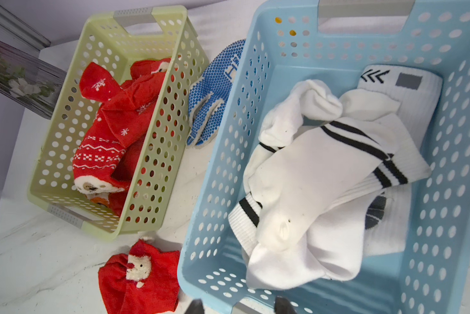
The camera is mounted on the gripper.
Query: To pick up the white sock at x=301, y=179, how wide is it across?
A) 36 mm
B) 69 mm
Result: B
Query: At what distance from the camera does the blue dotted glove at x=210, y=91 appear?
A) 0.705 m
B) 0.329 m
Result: B
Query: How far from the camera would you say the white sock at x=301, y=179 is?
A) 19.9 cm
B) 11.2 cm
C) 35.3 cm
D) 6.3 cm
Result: A
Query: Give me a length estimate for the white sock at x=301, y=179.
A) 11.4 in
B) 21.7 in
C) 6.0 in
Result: C
